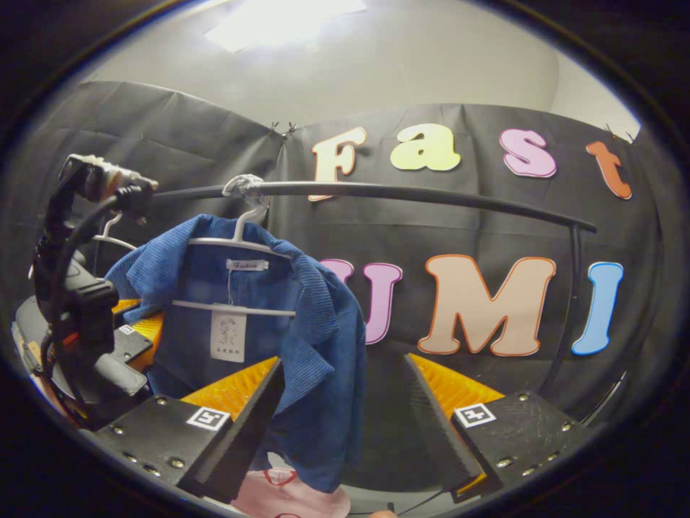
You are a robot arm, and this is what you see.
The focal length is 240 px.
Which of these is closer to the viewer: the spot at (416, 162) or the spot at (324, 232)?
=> spot at (416, 162)
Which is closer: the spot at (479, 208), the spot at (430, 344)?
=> spot at (479, 208)
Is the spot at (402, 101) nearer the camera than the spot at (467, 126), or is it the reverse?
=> spot at (467, 126)
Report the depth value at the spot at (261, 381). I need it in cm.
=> 10.0
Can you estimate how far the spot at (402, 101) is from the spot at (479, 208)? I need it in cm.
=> 97.5
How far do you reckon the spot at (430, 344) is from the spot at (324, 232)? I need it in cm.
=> 54.5
